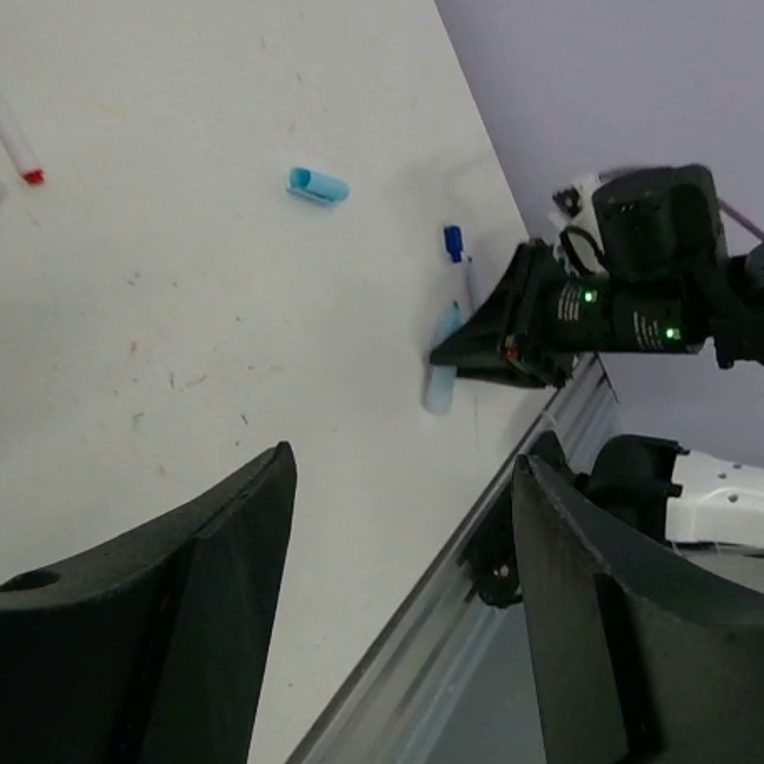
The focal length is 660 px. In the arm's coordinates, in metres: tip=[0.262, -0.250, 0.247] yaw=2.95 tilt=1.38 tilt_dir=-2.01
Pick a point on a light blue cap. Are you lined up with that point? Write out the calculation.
Light blue cap: at (311, 184)
Going straight down, the gripper lands at: (7, 544)
Error right in the image ≈ 0.124 m
Error up in the image ≈ 0.261 m
Image right, in the arm's axes = (cos(yaw), sin(yaw)) = (cos(2.95), sin(2.95)) = (-0.982, 0.190)
Image up, in the arm's axes = (-sin(yaw), cos(yaw)) = (-0.190, -0.982)
Move = error right × image right + error up × image up = 0.124 × (-0.982, 0.190) + 0.261 × (-0.190, -0.982) = (-0.171, -0.233) m
New position = tip + move = (0.262, -0.250) + (-0.171, -0.233) = (0.091, -0.483) m
Distance to move = √((-0.171)² + (-0.233)²) = 0.289 m
Lined up (within 0.02 m)? 0.289 ≥ 0.02, so no
